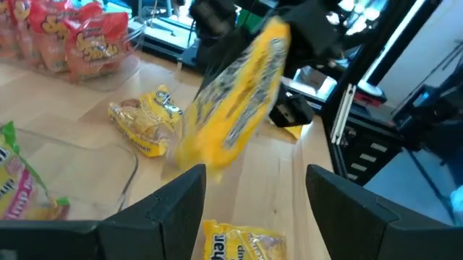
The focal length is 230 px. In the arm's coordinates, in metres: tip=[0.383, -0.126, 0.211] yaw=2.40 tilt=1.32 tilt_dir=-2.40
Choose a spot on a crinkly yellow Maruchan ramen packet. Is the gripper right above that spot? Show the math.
Crinkly yellow Maruchan ramen packet: pixel (226, 113)
Going straight down, the gripper lands: below the picture
Gap right in the picture ≈ -0.015 m
Gap up in the picture ≈ 0.051 m
Picture right, in the arm's axes = (cos(yaw), sin(yaw)) = (cos(2.40), sin(2.40)) = (-0.737, 0.675)
Picture up, in the arm's axes = (-sin(yaw), cos(yaw)) = (-0.675, -0.737)
Move = gap right × picture right + gap up × picture up = -0.015 × (-0.737, 0.675) + 0.051 × (-0.675, -0.737) = (-0.023, -0.048) m
Target = tip + move = (0.383, -0.126) + (-0.023, -0.048) = (0.360, -0.174) m
Distance to move = √((-0.023)² + (-0.048)²) = 0.053 m
Lined up (within 0.02 m)? 0.053 ≥ 0.02, so no
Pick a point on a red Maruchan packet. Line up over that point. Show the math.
Red Maruchan packet: pixel (98, 48)
Going straight down, the gripper lands: below the picture
Gap right in the picture ≈ -0.234 m
Gap up in the picture ≈ 0.363 m
Picture right, in the arm's axes = (cos(yaw), sin(yaw)) = (cos(2.40), sin(2.40)) = (-0.737, 0.675)
Picture up, in the arm's axes = (-sin(yaw), cos(yaw)) = (-0.675, -0.737)
Move = gap right × picture right + gap up × picture up = -0.234 × (-0.737, 0.675) + 0.363 × (-0.675, -0.737) = (-0.073, -0.425) m
Target = tip + move = (0.383, -0.126) + (-0.073, -0.425) = (0.310, -0.551) m
Distance to move = √((-0.073)² + (-0.425)²) = 0.431 m
Lined up before moving (within 0.02 m)? 0.431 ≥ 0.02, so no
